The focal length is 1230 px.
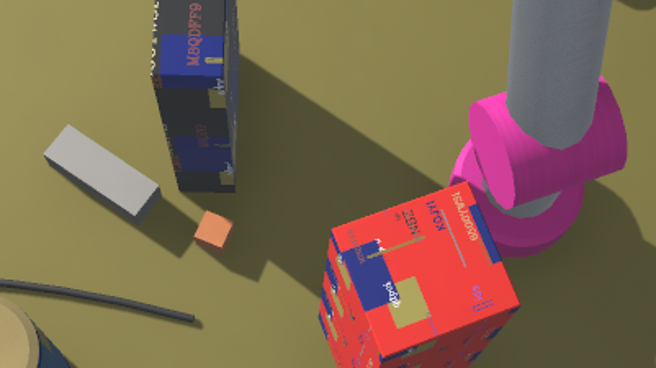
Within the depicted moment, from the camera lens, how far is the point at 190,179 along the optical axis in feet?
2.54

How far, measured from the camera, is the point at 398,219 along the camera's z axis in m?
0.59

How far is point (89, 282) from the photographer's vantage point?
78.0 cm

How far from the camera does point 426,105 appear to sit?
827mm

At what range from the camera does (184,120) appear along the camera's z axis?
2.228ft

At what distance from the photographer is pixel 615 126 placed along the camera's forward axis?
2.211ft
